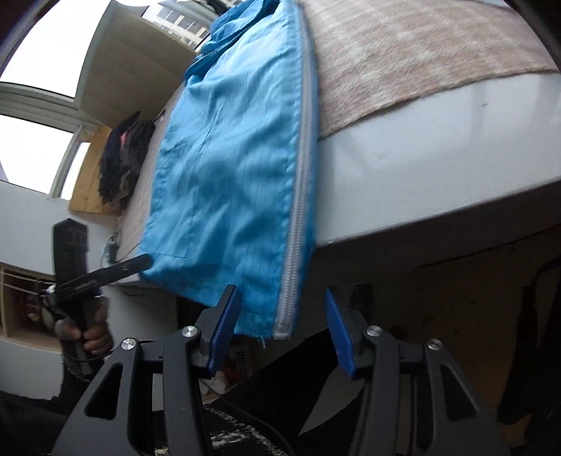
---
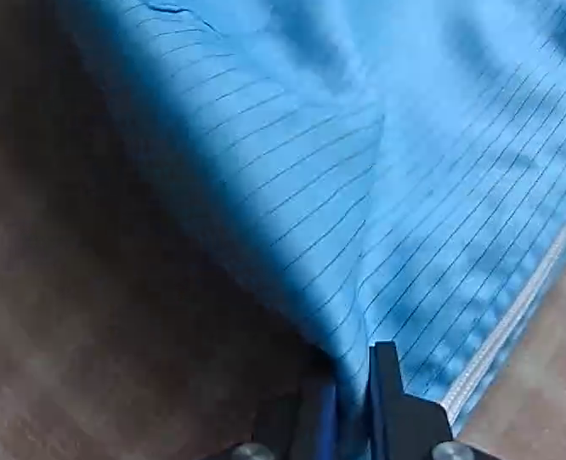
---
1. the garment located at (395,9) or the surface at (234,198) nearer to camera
surface at (234,198)
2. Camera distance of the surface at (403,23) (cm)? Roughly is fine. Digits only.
20
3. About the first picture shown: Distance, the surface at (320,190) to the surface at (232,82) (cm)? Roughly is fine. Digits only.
18
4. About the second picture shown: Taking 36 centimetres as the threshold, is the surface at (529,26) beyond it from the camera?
Nope
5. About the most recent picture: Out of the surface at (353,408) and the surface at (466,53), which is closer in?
surface at (353,408)
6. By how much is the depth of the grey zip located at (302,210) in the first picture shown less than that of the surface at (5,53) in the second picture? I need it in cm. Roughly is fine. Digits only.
9
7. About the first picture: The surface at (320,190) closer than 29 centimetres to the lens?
Yep
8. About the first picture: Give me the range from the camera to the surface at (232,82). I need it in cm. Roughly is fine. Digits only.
20
